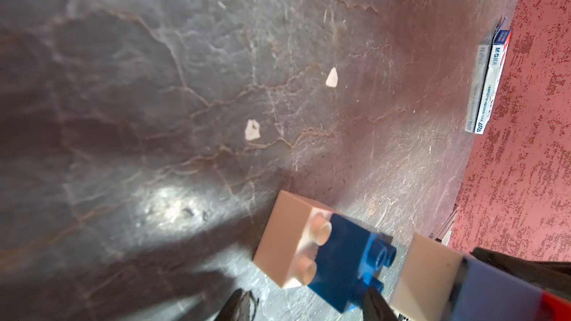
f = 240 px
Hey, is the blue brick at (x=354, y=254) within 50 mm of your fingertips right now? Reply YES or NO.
YES
